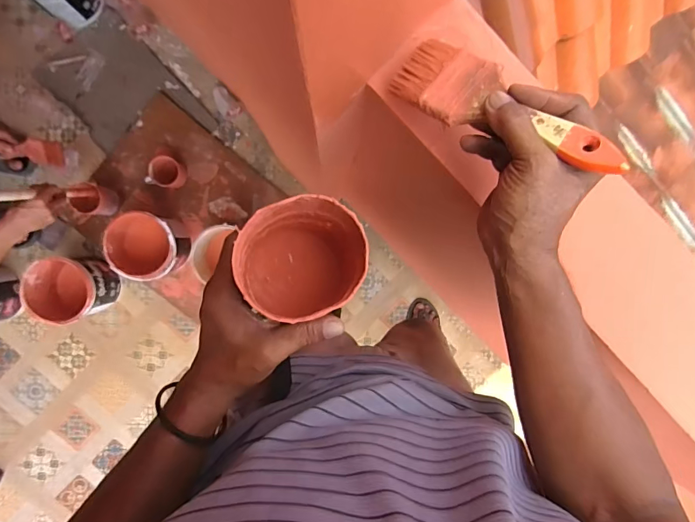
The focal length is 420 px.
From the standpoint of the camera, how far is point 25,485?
4.498 ft

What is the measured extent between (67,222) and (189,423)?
1.20 metres

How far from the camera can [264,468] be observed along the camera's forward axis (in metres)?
0.28

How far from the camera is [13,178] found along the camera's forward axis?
1.32 meters

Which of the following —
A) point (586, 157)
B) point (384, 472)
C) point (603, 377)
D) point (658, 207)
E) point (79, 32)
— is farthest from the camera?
point (658, 207)

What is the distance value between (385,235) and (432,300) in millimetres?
273

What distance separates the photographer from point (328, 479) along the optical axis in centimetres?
26.3

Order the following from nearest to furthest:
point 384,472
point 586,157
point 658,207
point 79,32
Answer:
1. point 384,472
2. point 586,157
3. point 79,32
4. point 658,207

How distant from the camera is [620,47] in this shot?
3.670 feet

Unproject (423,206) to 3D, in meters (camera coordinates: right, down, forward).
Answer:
(0.242, -0.172, 1.333)

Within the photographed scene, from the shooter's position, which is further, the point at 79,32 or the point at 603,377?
the point at 79,32

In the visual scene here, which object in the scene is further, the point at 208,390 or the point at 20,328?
the point at 20,328

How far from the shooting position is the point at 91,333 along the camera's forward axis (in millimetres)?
1341

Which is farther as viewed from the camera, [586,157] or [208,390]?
[208,390]

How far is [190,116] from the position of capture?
1.35 m

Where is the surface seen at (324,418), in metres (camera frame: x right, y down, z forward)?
(-0.018, 0.129, 0.342)

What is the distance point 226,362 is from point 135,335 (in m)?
1.20

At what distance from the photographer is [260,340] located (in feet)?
1.10

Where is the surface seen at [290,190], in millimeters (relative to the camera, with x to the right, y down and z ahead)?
(-180, -223, 1368)

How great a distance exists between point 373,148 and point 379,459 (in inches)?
45.65

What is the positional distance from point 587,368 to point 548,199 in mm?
138

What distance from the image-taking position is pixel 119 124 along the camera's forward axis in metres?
1.34

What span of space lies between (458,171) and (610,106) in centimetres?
162.9
